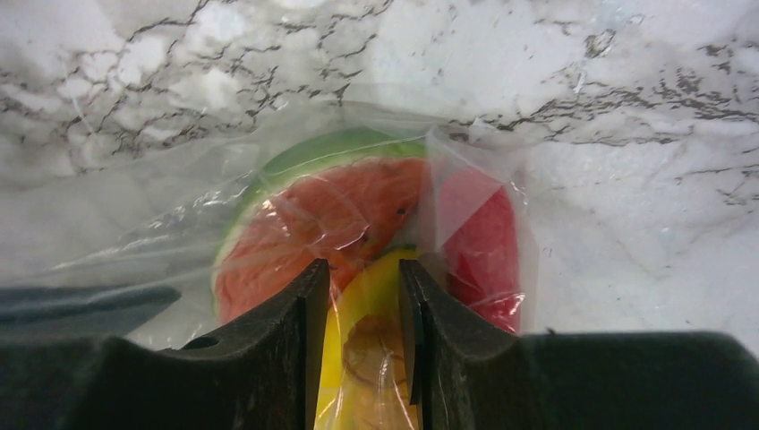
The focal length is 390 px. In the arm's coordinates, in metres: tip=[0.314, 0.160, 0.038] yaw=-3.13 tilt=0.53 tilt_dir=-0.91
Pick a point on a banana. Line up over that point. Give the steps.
Banana: pixel (371, 305)
Going straight down, the gripper lands at: (367, 261)
Error right in the image: about 0.005 m
Error up in the image: about -0.013 m
Image right, in the arm's axes = (cos(yaw), sin(yaw)) = (cos(-3.13), sin(-3.13)) = (-1.000, -0.012)
Image up, in the arm's axes = (-sin(yaw), cos(yaw)) = (0.012, -1.000)
Move = error right * image right + error up * image up = 0.005 * (-1.000, -0.012) + (-0.013) * (0.012, -1.000) = (-0.005, 0.013) m
Target = tip + move = (0.314, 0.160) + (-0.005, 0.013) = (0.309, 0.173) m
Length of the move = sqrt((-0.005)^2 + 0.013^2) = 0.014 m
Lined up already (within 0.02 m)? 0.014 < 0.02, so yes
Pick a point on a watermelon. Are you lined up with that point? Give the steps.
Watermelon: pixel (313, 224)
Going straight down, the gripper lands at: (367, 261)
Error right in the image: about -0.023 m
Error up in the image: about 0.012 m
Image right, in the arm's axes = (cos(yaw), sin(yaw)) = (cos(-3.13), sin(-3.13)) = (-1.000, -0.012)
Image up, in the arm's axes = (-sin(yaw), cos(yaw)) = (0.012, -1.000)
Move = error right * image right + error up * image up = -0.023 * (-1.000, -0.012) + 0.012 * (0.012, -1.000) = (0.023, -0.012) m
Target = tip + move = (0.314, 0.160) + (0.023, -0.012) = (0.337, 0.148) m
Length of the move = sqrt(0.023^2 + (-0.012)^2) = 0.026 m
Lined up (within 0.02 m)? 0.026 >= 0.02, so no
